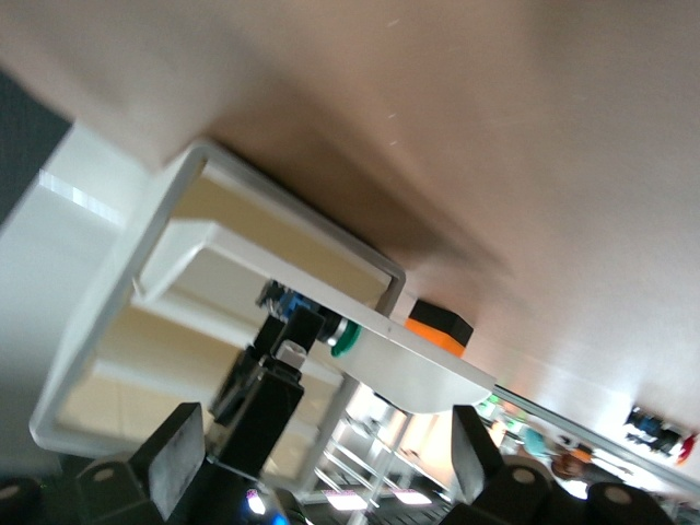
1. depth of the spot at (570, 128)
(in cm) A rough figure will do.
16 centimeters
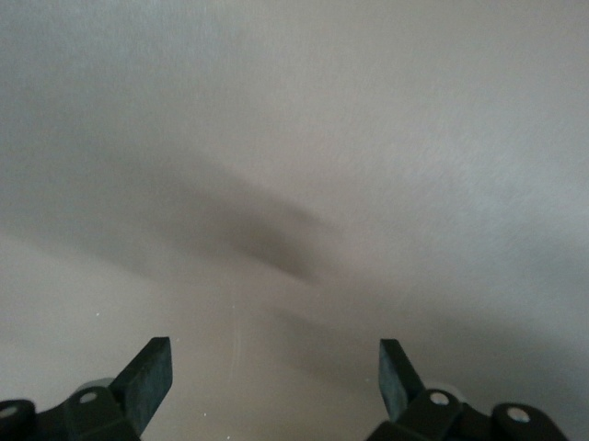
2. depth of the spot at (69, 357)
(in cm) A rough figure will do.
24 centimeters
